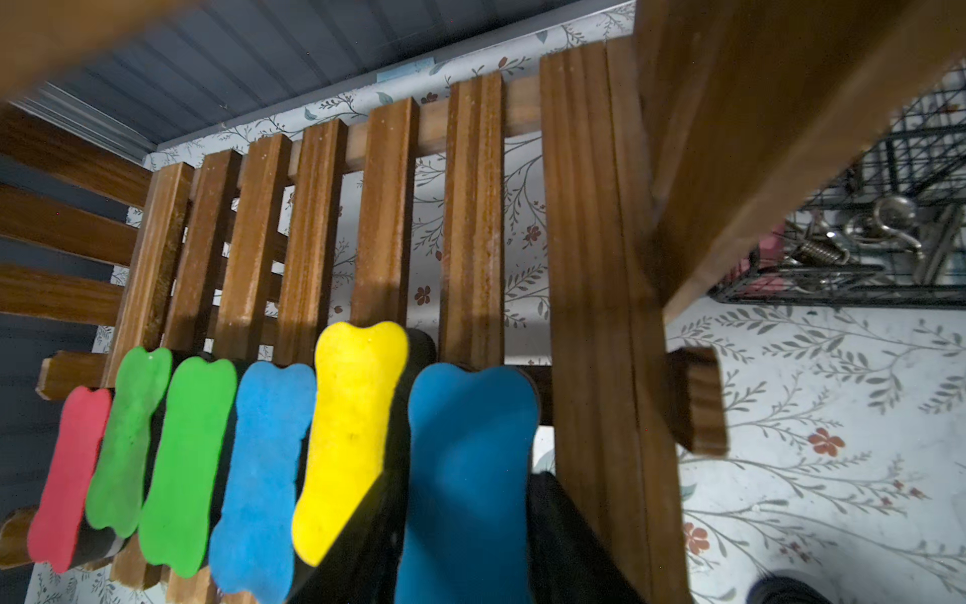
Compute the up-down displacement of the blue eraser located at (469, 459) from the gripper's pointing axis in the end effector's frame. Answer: Up by 0.5in
